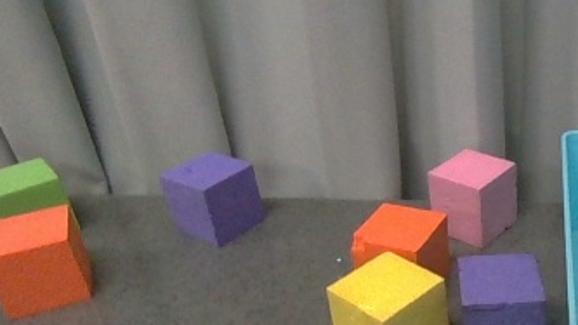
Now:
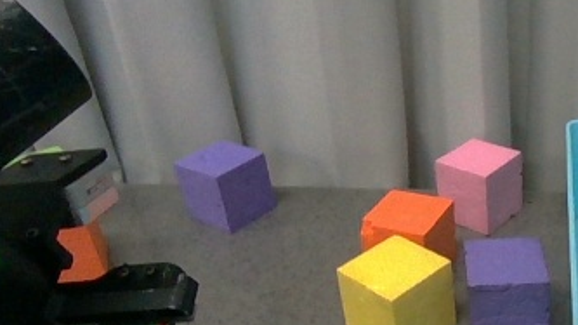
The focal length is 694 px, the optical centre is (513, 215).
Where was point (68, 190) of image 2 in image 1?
moved
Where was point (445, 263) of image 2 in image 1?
[438, 281]
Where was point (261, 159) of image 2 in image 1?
[249, 170]
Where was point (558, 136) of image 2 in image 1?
[553, 146]
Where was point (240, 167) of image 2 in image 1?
[228, 180]
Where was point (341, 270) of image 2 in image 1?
[331, 289]
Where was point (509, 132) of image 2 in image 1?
[503, 142]
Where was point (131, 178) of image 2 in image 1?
[116, 189]
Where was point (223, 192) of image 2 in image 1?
[210, 205]
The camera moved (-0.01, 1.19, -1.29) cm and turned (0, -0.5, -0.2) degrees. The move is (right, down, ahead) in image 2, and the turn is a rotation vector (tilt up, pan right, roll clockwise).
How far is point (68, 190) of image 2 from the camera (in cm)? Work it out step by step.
Same point in image 1: it moved, so can't triangulate
Estimated depth ≈ 28.9 cm
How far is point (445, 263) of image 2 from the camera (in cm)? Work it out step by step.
Same point in image 1: (438, 281)
Lens distortion: small
With the camera's turn undone = (438, 281) rotated by (0, 0.5, 0.2) degrees = (444, 281)
Shift in y = 281 - 263 = 18 px
Pixels from centre = 281 - 215 = 66 px
Depth = (focal length * move down - pixels from centre * move ahead) / shift = (694 * 1.19 - 66 * (-1.29)) / 18 = (825.86 - (-85.14)) / 18 = 911 / 18 = 50.6 cm
